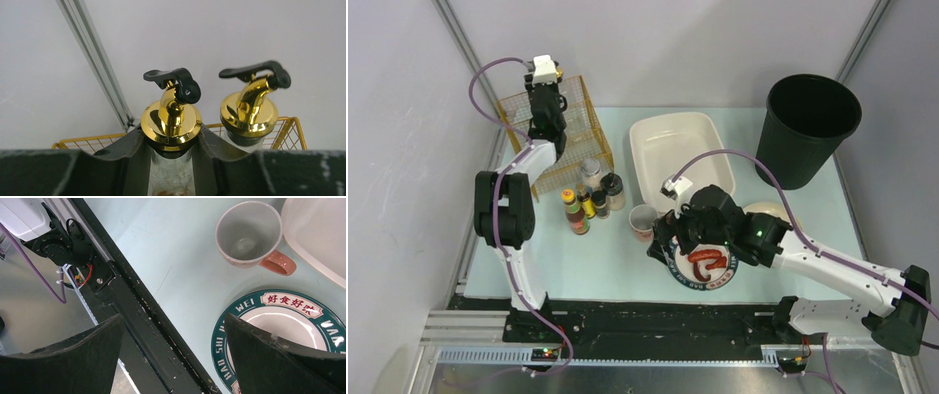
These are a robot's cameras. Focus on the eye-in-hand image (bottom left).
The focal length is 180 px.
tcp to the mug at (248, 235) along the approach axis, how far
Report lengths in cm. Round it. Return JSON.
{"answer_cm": 18}
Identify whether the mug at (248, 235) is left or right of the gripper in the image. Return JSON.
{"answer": "right"}
